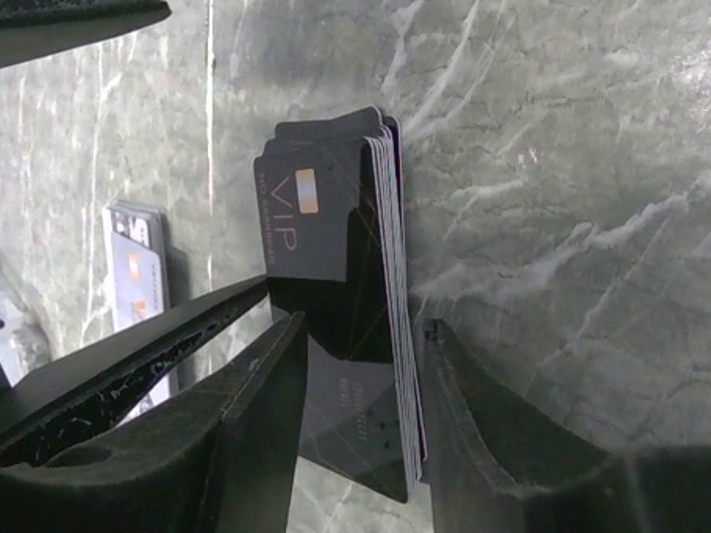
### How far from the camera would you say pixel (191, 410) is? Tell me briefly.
It's about 9.3 cm away.

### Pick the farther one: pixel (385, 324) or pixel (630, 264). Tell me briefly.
I'd go with pixel (385, 324).

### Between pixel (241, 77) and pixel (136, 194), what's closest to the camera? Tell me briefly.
That's pixel (241, 77).

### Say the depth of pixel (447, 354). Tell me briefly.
It's 11.8 cm away.

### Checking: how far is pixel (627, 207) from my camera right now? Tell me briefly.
Roughly 11.0 cm from the viewpoint.

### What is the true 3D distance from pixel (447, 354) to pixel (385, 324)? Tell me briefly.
Approximately 4.4 cm.

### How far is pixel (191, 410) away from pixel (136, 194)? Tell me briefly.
Just about 21.7 cm.

